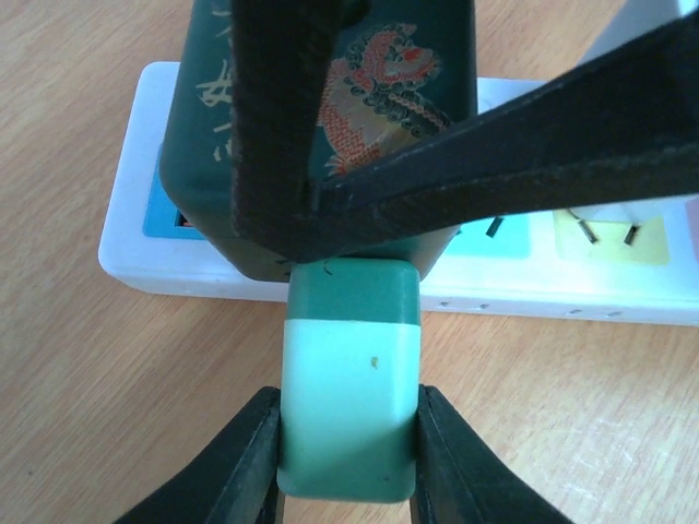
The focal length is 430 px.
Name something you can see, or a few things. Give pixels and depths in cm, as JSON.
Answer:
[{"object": "glossy dark green adapter", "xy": [382, 66], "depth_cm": 7.5}]

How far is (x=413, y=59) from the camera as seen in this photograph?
0.075 metres

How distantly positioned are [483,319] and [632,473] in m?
0.067

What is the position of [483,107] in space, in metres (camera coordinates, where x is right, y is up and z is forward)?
(0.046, 0.050, 0.141)

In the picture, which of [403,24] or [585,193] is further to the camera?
[403,24]

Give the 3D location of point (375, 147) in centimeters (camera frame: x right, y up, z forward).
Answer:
(0.5, 1.8, 7.1)

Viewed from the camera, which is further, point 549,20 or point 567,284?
point 549,20

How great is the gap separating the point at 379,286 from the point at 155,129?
0.101 meters

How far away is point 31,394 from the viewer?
14.5 cm

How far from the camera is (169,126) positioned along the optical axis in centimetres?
7.4

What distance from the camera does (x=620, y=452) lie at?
0.139 m

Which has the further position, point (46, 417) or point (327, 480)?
point (46, 417)

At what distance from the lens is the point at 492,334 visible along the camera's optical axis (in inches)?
5.93

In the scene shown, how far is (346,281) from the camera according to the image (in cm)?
8.5

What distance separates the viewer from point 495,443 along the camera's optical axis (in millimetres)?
140

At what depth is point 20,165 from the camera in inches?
6.72

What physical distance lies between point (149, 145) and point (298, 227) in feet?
0.325

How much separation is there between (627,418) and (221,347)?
0.140 metres
